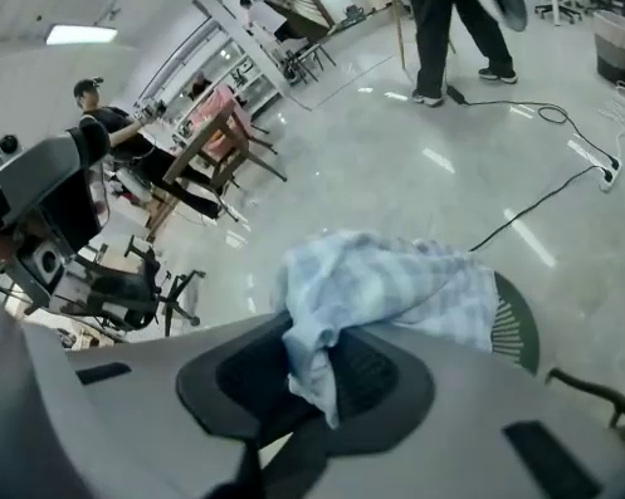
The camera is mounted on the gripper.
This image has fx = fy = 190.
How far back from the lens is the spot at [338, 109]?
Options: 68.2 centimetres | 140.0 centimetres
140.0 centimetres
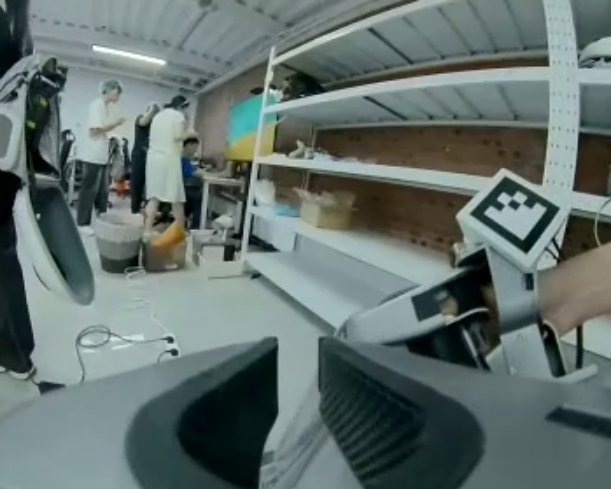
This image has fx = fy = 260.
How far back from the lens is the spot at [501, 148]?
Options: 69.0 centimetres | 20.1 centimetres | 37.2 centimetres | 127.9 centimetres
127.9 centimetres
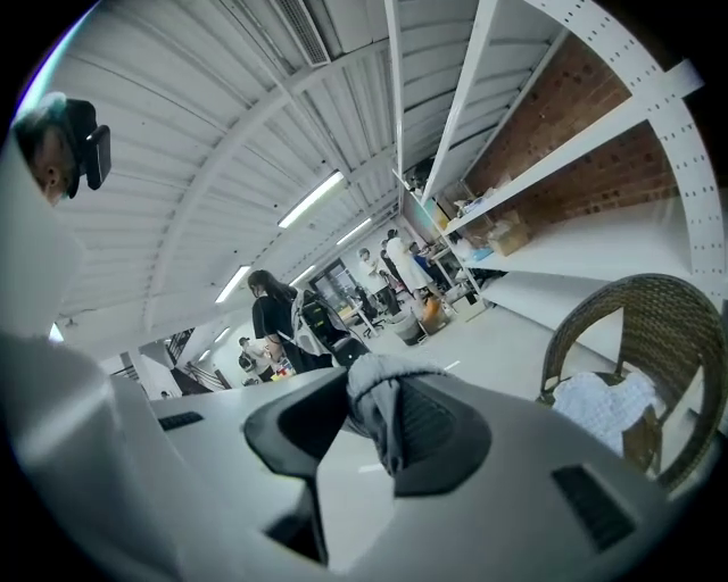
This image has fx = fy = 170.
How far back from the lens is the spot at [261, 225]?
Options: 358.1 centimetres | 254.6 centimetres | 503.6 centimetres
254.6 centimetres
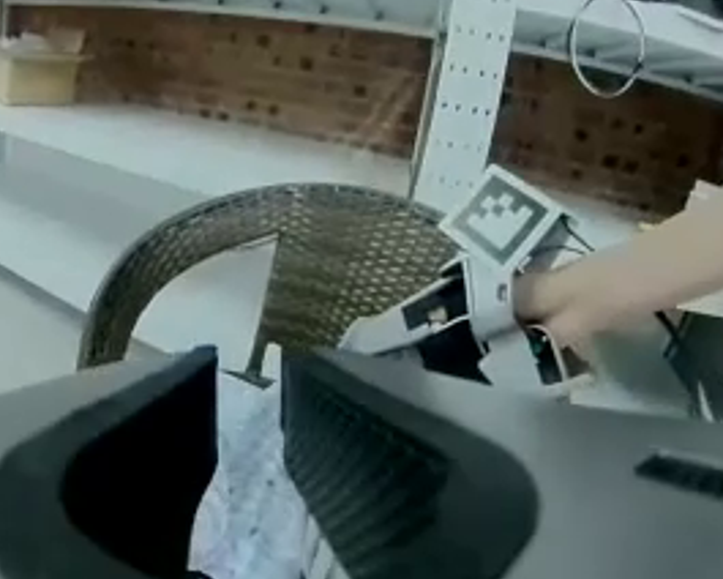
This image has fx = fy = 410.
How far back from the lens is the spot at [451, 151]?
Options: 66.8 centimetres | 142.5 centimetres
66.8 centimetres
